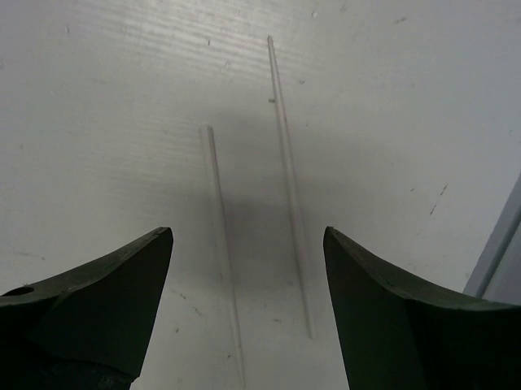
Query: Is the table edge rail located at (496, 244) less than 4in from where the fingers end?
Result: nope
